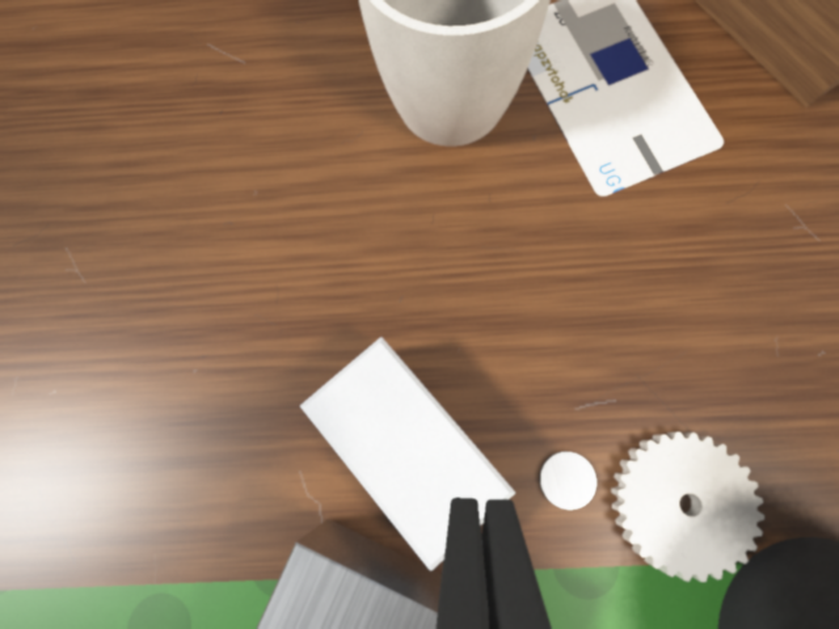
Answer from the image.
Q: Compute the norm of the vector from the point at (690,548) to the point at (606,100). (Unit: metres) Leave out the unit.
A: 0.165
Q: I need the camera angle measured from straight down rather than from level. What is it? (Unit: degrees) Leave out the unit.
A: 13
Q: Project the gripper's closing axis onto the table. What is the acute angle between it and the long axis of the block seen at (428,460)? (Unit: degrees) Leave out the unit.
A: 47
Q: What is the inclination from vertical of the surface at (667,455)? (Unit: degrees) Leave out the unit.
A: 90
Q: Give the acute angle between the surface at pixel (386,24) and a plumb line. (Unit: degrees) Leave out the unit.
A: 0
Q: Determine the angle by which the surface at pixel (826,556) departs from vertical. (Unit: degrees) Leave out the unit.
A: 1
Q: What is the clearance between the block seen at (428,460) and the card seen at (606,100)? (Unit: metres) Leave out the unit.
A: 0.099
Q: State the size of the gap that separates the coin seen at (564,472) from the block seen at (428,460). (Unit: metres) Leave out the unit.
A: 0.012
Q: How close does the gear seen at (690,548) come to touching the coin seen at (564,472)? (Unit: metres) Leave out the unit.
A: 0.006
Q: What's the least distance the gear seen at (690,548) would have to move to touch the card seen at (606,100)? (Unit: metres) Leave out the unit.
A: 0.089
